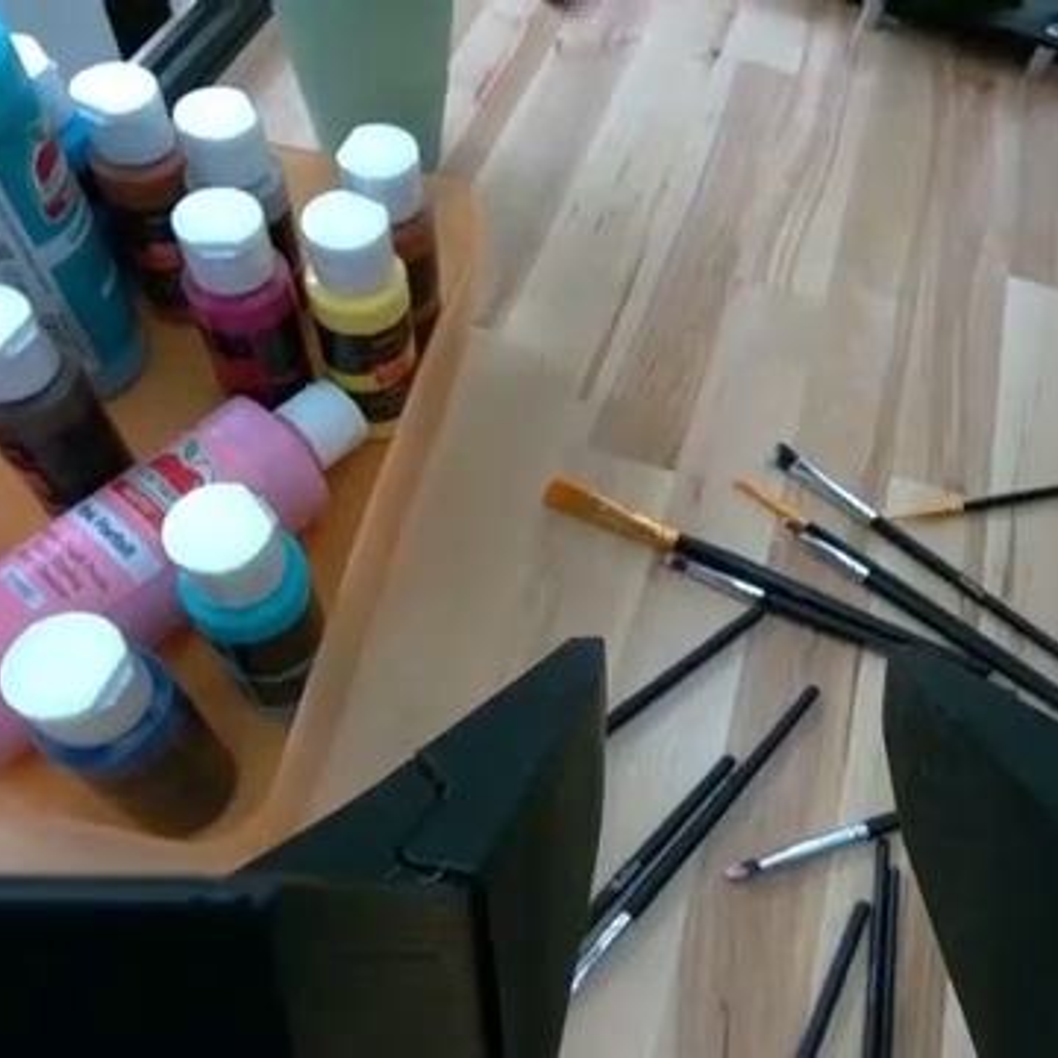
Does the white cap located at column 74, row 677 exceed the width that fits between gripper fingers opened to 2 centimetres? yes
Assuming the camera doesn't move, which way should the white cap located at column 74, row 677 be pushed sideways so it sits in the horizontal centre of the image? right
